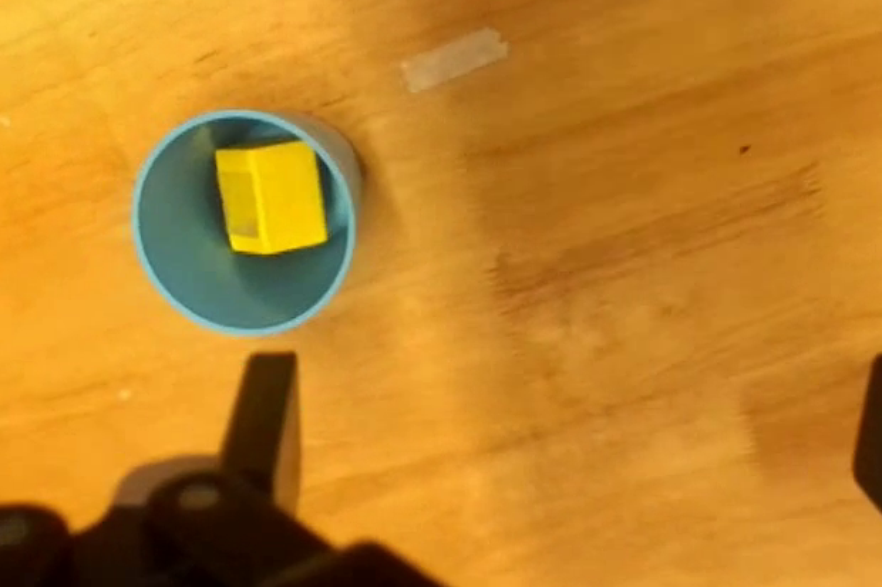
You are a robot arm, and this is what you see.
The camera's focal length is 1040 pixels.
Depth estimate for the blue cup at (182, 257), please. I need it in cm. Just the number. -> 40.7
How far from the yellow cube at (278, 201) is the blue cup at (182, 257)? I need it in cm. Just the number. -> 4.5
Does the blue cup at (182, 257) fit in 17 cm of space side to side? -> Yes
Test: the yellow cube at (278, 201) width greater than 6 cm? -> No
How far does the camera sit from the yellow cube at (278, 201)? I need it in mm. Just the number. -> 421
